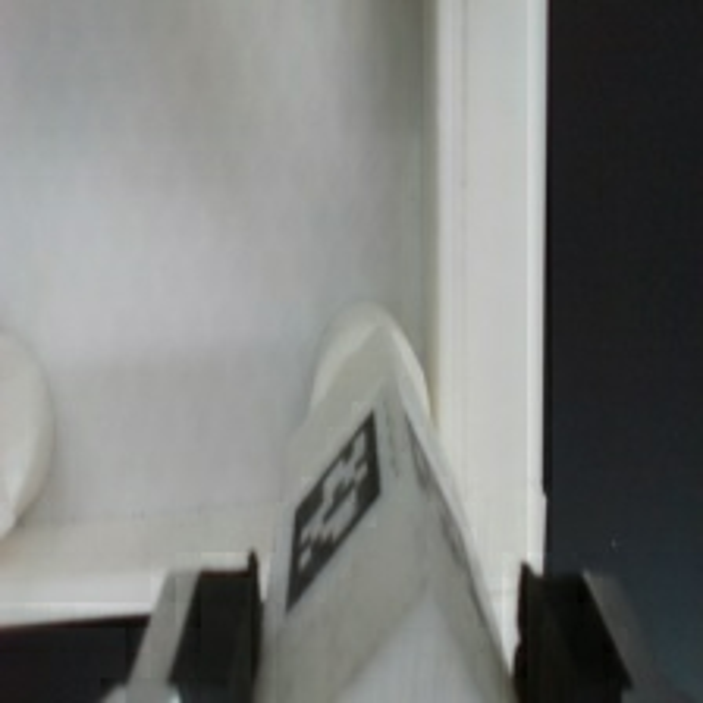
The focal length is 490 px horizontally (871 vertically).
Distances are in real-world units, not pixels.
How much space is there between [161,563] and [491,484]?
9.0cm

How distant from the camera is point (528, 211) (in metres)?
0.127

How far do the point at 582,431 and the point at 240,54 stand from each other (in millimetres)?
125

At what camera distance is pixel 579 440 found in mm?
160

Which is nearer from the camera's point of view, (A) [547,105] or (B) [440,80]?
(B) [440,80]

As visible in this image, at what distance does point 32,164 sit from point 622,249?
0.591 feet

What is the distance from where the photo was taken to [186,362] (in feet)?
0.508

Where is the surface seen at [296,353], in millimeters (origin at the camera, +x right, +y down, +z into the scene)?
(-19, 1, 155)

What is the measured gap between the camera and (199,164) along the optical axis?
0.149 metres

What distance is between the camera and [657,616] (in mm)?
166

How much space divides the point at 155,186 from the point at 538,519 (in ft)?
0.403

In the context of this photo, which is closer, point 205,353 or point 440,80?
point 440,80

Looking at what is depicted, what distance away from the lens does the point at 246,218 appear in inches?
5.95

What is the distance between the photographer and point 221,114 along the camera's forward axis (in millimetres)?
148

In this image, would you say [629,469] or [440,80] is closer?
[440,80]

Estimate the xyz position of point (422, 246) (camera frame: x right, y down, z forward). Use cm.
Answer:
(2.0, -1.7, 15.3)

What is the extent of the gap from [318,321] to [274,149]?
0.106 feet

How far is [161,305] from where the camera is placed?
15.3cm

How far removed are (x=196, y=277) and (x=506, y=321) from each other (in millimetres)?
92

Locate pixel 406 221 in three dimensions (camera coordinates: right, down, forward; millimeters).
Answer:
(15, -22, 152)

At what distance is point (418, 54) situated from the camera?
148 millimetres
